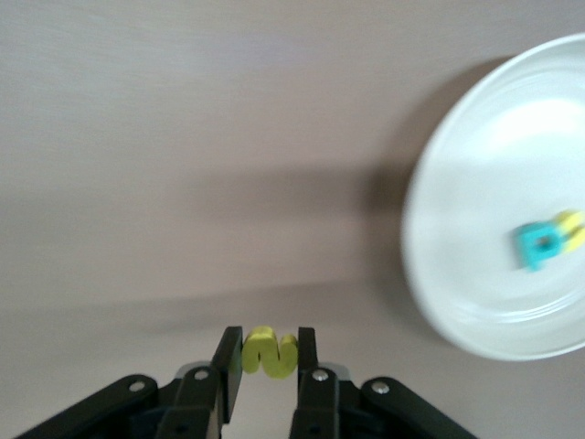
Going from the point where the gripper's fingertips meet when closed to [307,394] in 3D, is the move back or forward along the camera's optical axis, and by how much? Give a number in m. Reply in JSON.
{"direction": "back", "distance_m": 0.056}

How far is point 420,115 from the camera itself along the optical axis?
0.21 meters

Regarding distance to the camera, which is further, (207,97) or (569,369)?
(569,369)

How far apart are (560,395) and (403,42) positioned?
29.2 centimetres

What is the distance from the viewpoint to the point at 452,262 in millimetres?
232

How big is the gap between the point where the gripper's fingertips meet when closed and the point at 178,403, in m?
0.07

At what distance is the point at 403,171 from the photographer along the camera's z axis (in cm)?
21.9

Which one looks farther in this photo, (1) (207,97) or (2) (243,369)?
(1) (207,97)

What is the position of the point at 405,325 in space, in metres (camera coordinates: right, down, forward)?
(0.077, 0.073, 0.247)

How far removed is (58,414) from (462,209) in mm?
223

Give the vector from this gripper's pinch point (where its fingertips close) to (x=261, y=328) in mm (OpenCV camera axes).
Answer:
(-4, -13, -10)

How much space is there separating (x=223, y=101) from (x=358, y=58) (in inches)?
3.15

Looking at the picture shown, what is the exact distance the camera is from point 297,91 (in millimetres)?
200

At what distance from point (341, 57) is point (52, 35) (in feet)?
0.50

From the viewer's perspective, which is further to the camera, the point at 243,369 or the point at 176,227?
the point at 176,227

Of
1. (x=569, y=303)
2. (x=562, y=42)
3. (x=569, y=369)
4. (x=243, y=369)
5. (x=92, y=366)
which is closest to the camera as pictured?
(x=243, y=369)

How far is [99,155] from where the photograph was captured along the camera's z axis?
0.647 feet

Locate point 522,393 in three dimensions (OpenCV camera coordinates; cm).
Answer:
(17.8, 13.5, 27.4)

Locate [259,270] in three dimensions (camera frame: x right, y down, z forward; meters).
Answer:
(-0.023, 0.031, 0.225)

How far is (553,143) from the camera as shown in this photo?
0.22 meters

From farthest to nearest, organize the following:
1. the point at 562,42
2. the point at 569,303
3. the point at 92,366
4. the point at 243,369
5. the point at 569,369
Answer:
1. the point at 569,369
2. the point at 569,303
3. the point at 92,366
4. the point at 562,42
5. the point at 243,369

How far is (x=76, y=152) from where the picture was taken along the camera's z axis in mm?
195

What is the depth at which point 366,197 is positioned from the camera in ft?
0.72

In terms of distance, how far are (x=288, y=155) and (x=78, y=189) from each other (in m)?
0.12

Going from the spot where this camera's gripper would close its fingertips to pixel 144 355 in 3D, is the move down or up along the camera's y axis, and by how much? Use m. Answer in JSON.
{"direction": "down", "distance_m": 0.029}

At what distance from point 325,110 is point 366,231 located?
0.08 metres

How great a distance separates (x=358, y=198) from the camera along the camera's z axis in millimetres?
220
